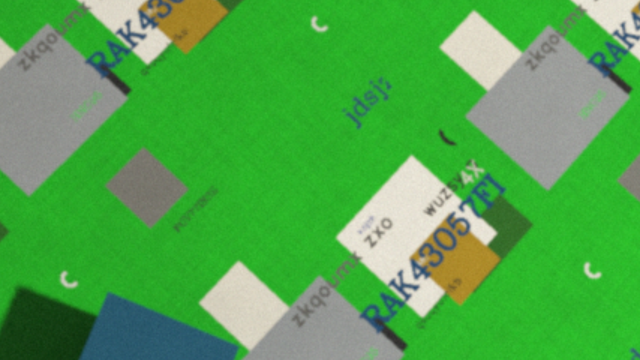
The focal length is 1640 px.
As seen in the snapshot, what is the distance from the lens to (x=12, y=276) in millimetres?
662

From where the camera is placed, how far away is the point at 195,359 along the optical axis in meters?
0.614

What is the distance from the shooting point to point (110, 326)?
61.1cm

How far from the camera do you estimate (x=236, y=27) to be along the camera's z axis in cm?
70.9

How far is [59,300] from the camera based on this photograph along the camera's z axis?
0.664 metres

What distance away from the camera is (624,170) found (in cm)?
72.7
